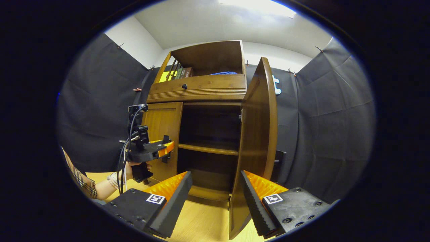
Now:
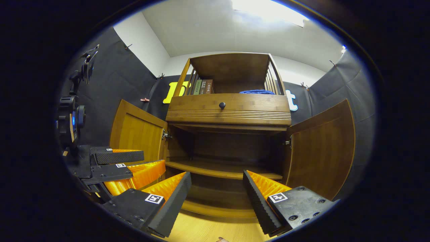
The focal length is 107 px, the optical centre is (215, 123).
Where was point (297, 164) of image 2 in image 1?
[244, 136]
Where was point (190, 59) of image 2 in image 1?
[171, 52]
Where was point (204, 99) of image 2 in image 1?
[173, 83]
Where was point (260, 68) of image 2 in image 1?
[235, 54]
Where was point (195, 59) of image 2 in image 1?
[175, 52]
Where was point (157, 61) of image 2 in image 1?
[149, 55]
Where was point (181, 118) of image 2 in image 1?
[157, 99]
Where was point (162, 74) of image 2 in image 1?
[153, 66]
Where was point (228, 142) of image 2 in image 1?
[204, 122]
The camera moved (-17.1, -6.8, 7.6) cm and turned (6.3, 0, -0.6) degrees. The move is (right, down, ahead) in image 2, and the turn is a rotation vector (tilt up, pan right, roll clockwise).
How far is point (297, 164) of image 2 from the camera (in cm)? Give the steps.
In image 1: (244, 136)
Lens distortion: too large to triangulate
Depth: about 24.9 cm
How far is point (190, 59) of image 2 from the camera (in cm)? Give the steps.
In image 1: (171, 52)
Lens distortion: too large to triangulate
Depth: about 63.7 cm
